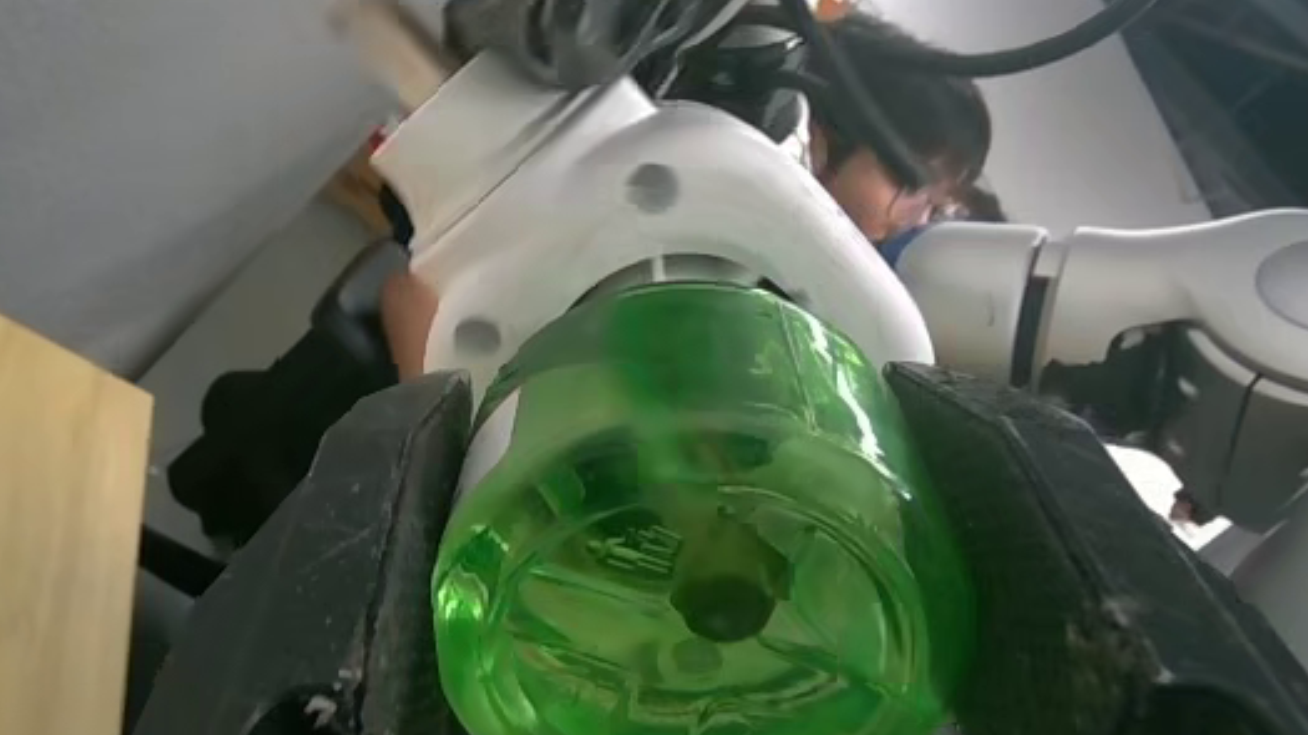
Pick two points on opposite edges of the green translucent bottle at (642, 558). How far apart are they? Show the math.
True size ~ 4.1 cm
Edge pixels: (439, 558), (957, 558)
Apparent size = 957 - 439 = 518 px
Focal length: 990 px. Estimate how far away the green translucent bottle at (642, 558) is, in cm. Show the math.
Distance = focal length * true size / apparent size = 990 * 4.1 / 518 = 7.8 cm
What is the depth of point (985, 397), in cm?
8.6
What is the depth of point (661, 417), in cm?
7.5
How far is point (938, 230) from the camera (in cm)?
31.8
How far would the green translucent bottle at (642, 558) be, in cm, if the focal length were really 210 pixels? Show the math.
Distance = focal length * true size / apparent size = 210 * 4.1 / 518 = 1.7 cm
